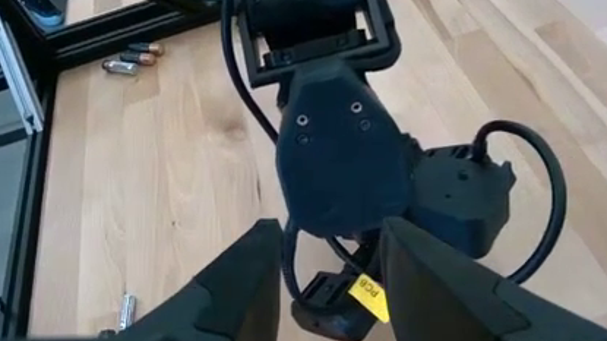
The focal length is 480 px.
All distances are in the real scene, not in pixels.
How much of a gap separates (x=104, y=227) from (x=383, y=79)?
331mm

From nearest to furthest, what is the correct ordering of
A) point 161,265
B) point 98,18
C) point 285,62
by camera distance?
1. point 285,62
2. point 161,265
3. point 98,18

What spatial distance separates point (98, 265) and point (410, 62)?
0.387 m

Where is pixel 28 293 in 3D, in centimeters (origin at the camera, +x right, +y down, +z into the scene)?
(-26.1, 11.7, 44.3)

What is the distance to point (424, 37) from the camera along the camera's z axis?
0.550 m

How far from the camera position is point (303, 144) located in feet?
0.726

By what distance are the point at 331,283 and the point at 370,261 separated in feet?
0.099

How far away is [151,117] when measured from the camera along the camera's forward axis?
55.2cm

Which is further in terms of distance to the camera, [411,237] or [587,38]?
[587,38]

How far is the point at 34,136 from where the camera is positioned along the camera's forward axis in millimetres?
565

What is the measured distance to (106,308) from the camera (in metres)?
0.418

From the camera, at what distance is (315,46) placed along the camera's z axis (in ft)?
0.888

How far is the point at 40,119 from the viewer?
1.873 feet

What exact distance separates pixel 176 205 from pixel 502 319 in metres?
0.434

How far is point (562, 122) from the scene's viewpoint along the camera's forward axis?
44.9 cm

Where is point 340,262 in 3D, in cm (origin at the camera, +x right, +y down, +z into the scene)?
(3.1, 7.8, 40.5)

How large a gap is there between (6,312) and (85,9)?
1.574 ft

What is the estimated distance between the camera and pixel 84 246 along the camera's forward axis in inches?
18.16

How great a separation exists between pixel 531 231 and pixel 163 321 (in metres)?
0.390

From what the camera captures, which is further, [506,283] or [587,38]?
[587,38]

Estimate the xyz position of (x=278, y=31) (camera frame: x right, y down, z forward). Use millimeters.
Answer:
(-14, -79, 267)

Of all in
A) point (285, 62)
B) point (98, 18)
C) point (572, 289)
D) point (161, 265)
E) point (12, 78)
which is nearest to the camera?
point (285, 62)

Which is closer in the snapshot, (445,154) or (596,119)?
(445,154)
